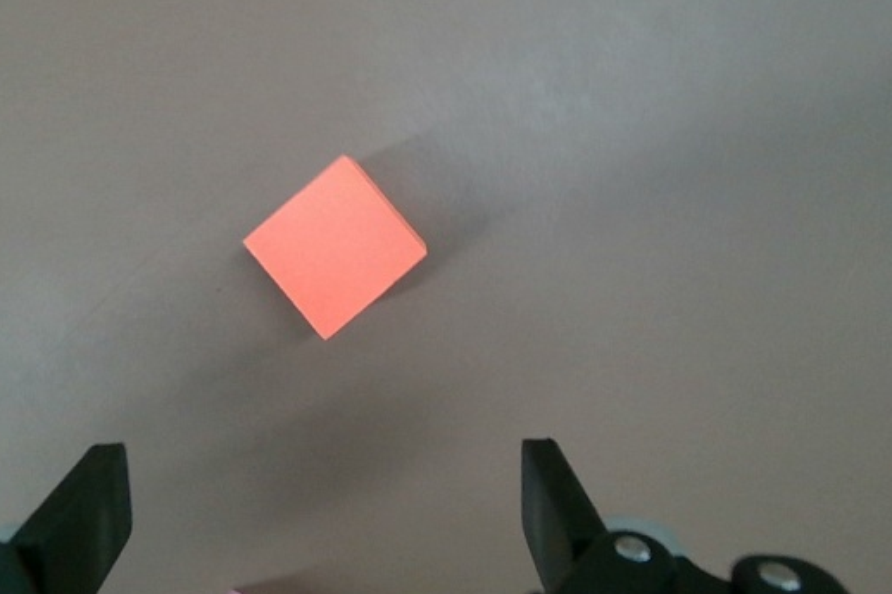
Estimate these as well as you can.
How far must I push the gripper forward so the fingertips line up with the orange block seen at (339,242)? approximately 5.5 in
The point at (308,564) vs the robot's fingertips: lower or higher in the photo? lower
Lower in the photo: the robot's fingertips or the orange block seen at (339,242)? the robot's fingertips
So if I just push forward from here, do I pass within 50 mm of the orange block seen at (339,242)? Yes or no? yes
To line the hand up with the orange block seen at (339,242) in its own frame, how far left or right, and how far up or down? 0.1 in left / 1.1 in up
